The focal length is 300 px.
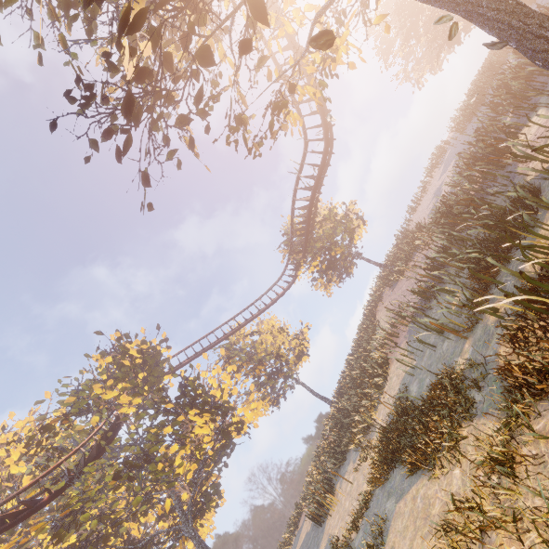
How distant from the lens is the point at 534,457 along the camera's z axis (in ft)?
12.9

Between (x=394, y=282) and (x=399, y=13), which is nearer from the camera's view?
(x=394, y=282)

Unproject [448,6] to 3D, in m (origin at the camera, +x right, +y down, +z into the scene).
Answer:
(3.07, -4.74, 5.38)

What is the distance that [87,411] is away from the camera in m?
20.0

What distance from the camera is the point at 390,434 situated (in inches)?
409

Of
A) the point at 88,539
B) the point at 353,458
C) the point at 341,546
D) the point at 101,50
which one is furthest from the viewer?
the point at 88,539

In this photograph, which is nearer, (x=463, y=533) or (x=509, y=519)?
(x=509, y=519)

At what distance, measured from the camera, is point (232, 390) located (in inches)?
912

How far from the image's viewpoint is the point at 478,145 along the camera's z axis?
1319 cm

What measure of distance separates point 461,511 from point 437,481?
1.88 meters

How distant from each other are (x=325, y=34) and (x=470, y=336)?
774cm

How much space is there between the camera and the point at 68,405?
63.4 ft

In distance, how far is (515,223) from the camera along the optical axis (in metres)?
7.16

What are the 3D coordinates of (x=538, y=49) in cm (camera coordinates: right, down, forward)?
(430, -367, 497)

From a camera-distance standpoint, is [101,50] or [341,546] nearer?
[101,50]

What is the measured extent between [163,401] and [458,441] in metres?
15.6

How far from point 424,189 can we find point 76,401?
38.3m

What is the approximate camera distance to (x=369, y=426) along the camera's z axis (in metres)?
15.2

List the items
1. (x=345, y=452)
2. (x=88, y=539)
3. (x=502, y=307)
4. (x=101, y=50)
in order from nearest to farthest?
(x=502, y=307), (x=101, y=50), (x=345, y=452), (x=88, y=539)

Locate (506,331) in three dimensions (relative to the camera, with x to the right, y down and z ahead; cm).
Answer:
(448, 110, 581)

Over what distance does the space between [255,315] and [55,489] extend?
67.3ft

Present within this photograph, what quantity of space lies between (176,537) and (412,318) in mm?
21340

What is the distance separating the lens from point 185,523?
1796cm
